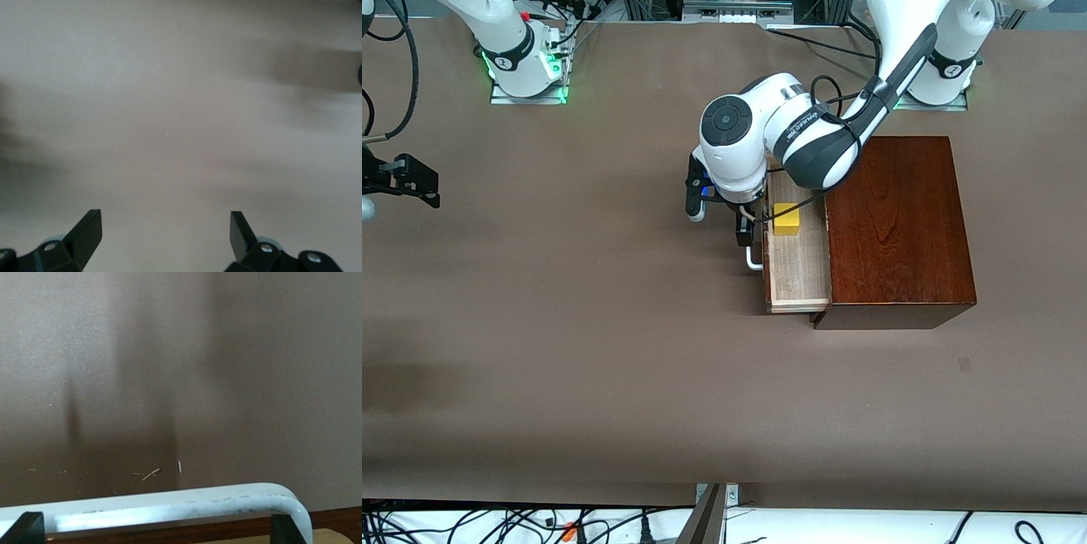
Tell me how far into the scene the point at (x=97, y=323) sits, measured from the camera. (in inches) A rough figure will do.
11
Tell me how far into the scene the handle at (x=100, y=517) sits, measured from the camera. (in inches) A rough figure will do.
6
Tell me how far into the scene the point at (x=172, y=469) sits, measured from the camera. (in inches) A rough figure will do.
12
Tell me how far into the scene the point at (x=63, y=442) sits, measured from the camera. (in inches) A rough figure will do.
12
